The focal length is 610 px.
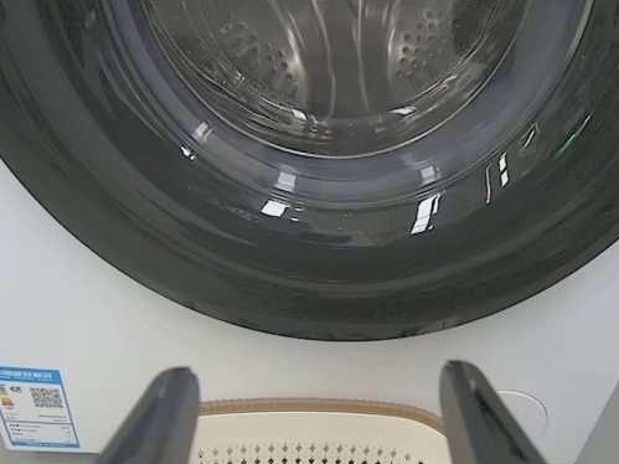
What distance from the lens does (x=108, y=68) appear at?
0.391 metres

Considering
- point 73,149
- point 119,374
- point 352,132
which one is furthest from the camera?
point 119,374

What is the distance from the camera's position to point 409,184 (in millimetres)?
450

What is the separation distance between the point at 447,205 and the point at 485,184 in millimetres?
29

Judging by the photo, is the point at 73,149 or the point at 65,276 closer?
the point at 73,149

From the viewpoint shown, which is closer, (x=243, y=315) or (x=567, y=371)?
(x=243, y=315)

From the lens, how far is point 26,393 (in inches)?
21.23

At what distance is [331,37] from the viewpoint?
1.406 ft

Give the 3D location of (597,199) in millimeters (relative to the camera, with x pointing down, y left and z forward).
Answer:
(-21, -187, 393)

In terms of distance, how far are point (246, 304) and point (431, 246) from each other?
138mm

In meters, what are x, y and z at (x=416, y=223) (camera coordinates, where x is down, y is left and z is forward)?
(-0.004, -0.075, 0.427)

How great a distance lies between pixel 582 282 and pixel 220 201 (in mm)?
289

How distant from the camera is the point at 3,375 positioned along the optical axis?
0.529 meters

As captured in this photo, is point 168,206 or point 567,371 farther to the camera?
point 567,371

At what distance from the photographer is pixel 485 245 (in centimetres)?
41.8

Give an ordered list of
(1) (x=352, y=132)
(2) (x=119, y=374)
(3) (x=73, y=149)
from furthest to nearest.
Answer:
(2) (x=119, y=374)
(1) (x=352, y=132)
(3) (x=73, y=149)

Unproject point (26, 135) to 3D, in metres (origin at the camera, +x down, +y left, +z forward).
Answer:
(-0.058, 0.172, 0.387)

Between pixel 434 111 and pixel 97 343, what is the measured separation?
12.75 inches

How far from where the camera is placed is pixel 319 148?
1.502 feet

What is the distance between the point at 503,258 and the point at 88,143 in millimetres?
282

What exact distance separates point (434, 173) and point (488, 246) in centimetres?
6.7

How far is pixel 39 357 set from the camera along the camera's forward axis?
1.693ft

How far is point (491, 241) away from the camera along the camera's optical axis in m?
0.416
